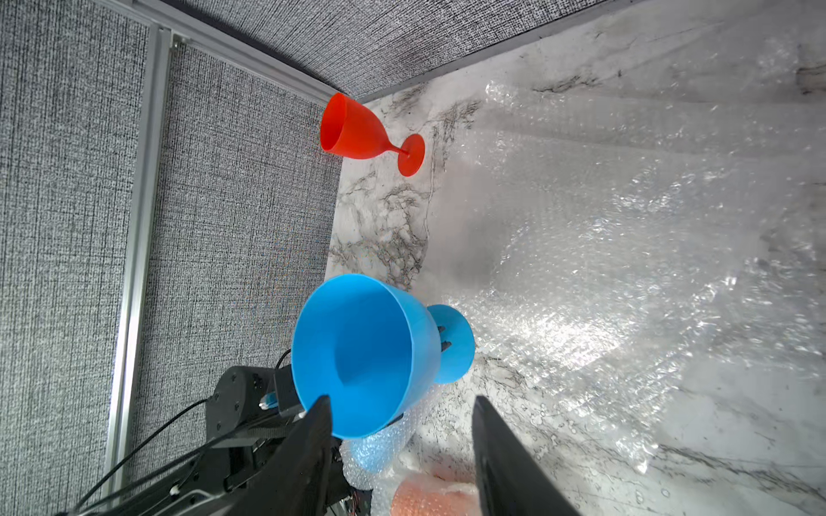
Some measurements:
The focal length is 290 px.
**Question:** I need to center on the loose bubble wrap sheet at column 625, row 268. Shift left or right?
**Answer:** right

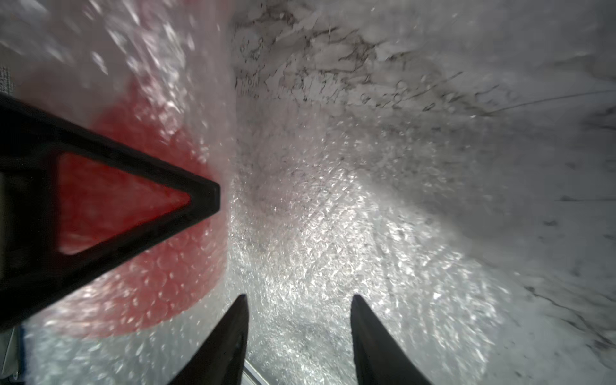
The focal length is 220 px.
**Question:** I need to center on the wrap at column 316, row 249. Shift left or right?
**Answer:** right

